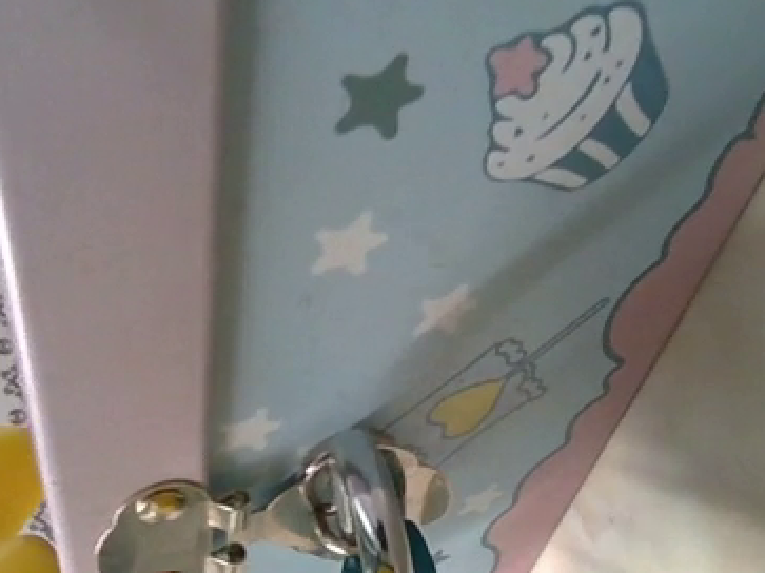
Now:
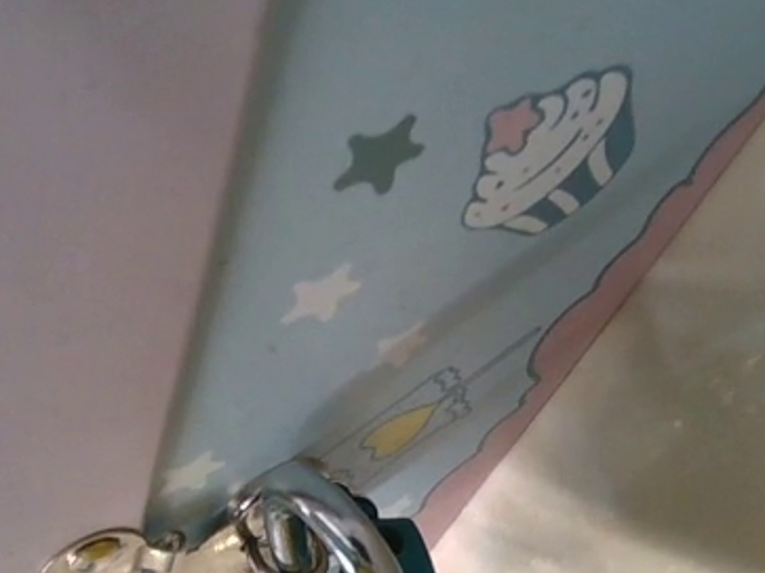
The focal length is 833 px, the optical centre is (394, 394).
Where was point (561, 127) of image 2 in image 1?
moved
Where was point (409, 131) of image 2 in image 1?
moved
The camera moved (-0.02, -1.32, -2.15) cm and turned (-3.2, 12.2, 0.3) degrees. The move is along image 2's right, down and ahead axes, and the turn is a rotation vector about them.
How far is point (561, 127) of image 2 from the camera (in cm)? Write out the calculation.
Same point in image 1: it moved, so can't triangulate
Depth by eye ≈ 6.8 cm
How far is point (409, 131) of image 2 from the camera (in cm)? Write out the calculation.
Same point in image 1: it moved, so can't triangulate
Depth by eye ≈ 6.0 cm
